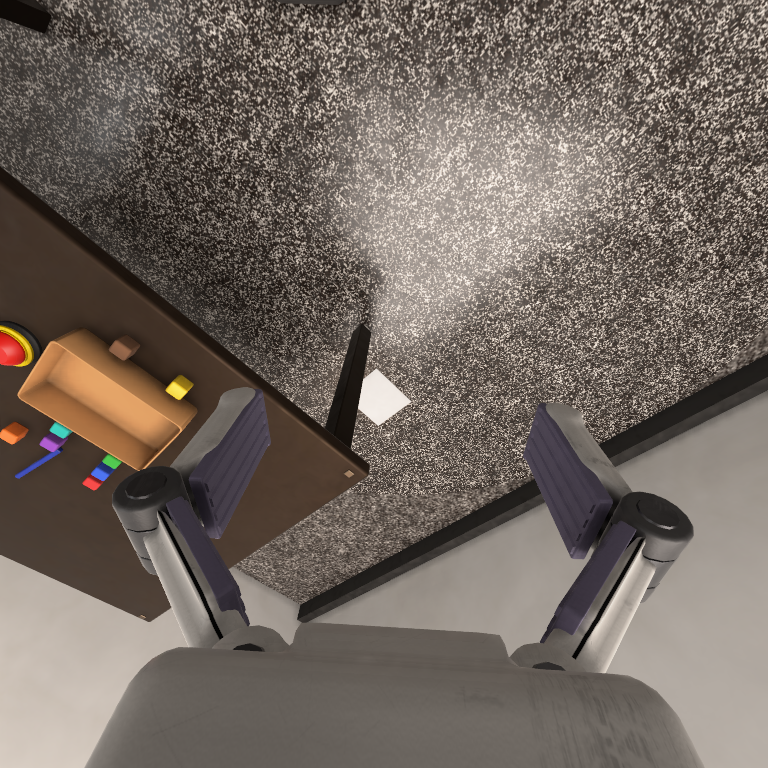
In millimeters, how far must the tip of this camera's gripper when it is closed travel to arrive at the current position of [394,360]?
1293

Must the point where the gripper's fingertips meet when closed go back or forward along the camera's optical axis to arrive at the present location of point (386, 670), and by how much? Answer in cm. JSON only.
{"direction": "back", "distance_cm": 8.8}

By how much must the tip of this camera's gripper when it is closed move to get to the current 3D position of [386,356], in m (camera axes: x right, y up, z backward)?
(0.005, 0.120, -1.281)

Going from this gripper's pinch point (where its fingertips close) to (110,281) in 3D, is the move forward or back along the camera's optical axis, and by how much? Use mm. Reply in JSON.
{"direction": "forward", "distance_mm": 410}

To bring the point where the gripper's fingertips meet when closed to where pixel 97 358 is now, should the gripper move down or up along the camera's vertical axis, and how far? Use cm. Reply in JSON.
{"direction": "up", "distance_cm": 5.3}

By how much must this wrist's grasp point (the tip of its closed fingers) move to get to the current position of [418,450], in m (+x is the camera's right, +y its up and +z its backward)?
(0.150, -0.286, -1.516)

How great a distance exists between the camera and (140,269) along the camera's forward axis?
1281 millimetres

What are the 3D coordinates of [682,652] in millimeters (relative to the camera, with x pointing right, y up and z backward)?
(843, -758, -1035)

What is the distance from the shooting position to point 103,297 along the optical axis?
559 millimetres

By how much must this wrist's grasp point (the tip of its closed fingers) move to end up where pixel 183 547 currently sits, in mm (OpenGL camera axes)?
(-47, -20, 59)

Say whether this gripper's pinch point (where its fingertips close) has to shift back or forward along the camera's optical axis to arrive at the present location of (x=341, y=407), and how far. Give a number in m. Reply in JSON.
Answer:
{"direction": "forward", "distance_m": 0.746}

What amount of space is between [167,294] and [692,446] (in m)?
2.020

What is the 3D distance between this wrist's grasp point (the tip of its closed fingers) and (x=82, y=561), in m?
1.175

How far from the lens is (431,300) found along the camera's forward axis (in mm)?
1296

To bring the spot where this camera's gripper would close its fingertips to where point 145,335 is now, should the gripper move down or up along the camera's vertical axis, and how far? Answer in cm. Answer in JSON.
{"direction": "up", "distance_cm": 9.2}

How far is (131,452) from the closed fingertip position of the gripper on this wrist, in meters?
0.719

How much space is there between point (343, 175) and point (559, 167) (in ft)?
2.094

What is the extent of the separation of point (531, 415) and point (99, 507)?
1.444 metres

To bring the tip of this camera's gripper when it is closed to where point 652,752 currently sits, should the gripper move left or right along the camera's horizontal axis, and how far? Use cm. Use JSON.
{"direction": "right", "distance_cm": 2.5}

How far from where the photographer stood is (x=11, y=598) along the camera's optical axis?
1439 millimetres
